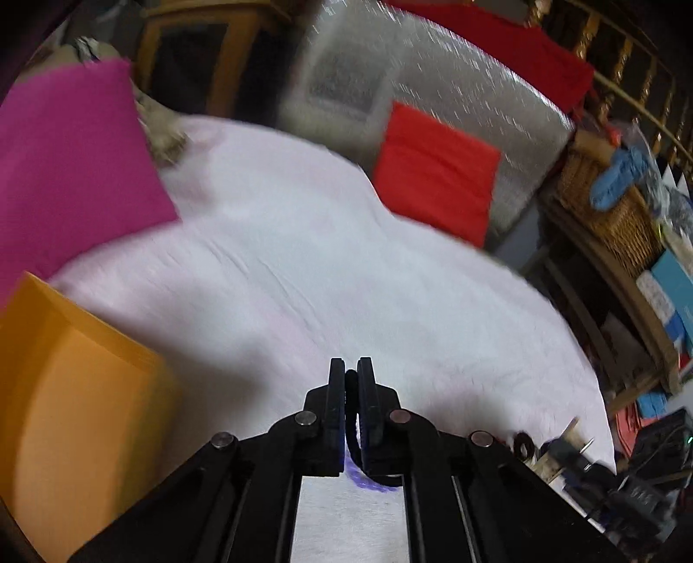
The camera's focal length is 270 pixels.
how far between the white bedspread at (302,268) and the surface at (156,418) 24.7 cm
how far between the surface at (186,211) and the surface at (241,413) 33.9 cm
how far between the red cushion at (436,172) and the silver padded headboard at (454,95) 30.9 cm
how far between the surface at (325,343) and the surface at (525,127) 96.6 cm
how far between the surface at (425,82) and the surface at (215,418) 94.5 cm
